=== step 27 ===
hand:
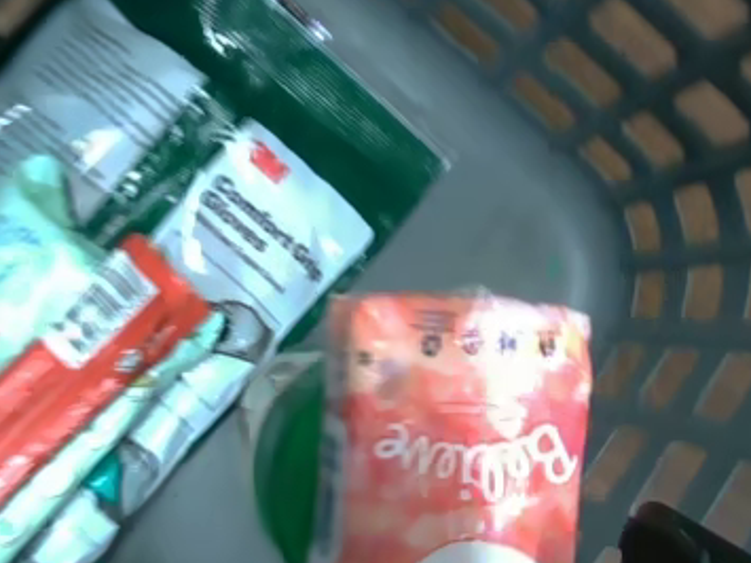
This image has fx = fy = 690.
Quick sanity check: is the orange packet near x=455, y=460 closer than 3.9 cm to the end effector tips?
No.
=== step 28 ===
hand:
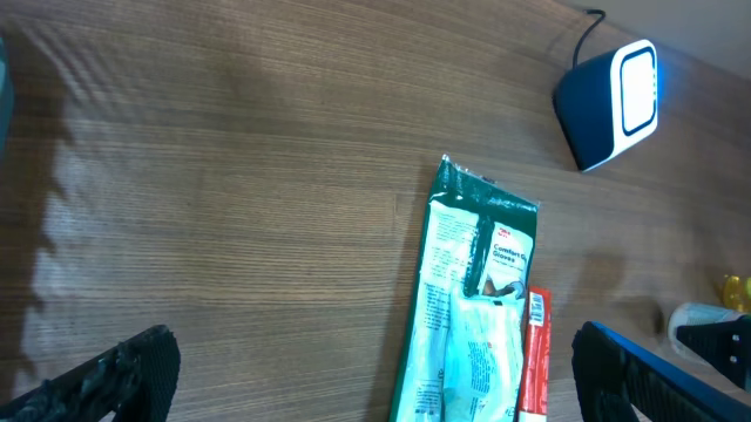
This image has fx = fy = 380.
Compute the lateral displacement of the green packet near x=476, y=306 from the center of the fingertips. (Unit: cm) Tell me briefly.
Just about 8.4 cm right.
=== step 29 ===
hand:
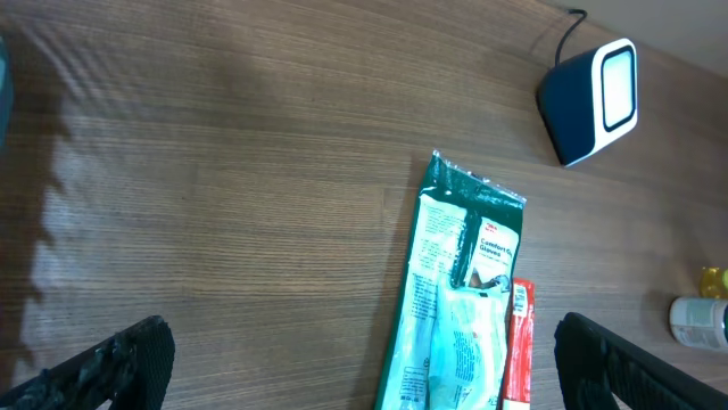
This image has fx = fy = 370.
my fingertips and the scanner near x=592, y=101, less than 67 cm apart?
Yes.
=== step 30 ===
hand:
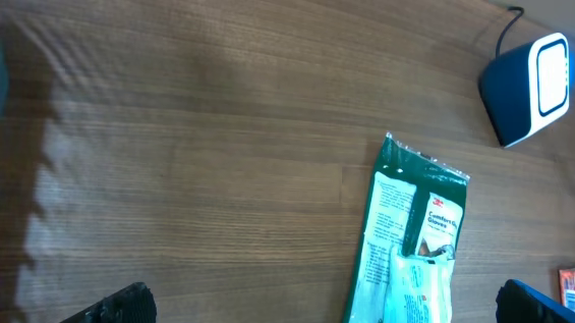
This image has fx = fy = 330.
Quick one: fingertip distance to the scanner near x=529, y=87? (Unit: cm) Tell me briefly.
Roughly 41.1 cm.
